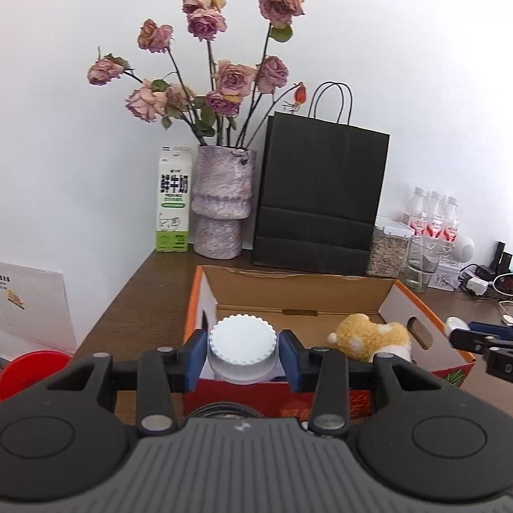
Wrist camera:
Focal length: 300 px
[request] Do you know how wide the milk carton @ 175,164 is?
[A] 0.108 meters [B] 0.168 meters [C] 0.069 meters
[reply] [C]
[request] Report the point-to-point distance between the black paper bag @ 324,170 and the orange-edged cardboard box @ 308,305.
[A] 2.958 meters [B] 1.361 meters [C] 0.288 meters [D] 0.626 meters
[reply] [C]
